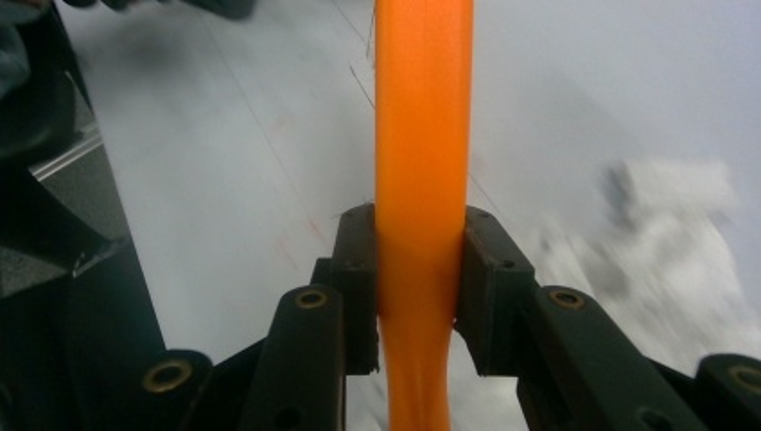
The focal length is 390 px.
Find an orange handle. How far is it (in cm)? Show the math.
Location: (424, 43)
Edge pixels: (375, 215), (463, 215)
Apparent size = 463 - 375 = 88 px
Real size ≈ 2.0 cm
Depth = focal length × real size / apparent size = 390 × 2.0 / 88 = 8.9 cm
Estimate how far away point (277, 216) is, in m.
0.236
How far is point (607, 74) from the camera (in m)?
0.227
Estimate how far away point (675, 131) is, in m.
0.208
